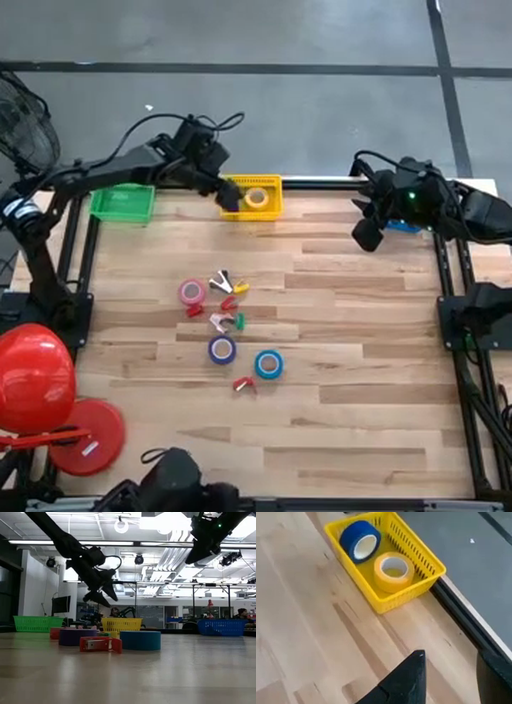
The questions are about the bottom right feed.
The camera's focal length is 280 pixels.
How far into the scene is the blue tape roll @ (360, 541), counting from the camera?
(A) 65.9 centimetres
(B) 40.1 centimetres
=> B
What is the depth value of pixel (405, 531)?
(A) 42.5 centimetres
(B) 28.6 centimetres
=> A
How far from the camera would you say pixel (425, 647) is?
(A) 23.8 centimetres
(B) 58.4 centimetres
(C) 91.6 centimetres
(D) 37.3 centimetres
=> D
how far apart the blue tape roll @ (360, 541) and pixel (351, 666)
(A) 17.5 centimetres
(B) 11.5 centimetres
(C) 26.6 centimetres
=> A
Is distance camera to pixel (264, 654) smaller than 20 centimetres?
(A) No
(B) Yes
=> A
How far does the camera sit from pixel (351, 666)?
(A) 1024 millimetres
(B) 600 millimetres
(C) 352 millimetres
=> C
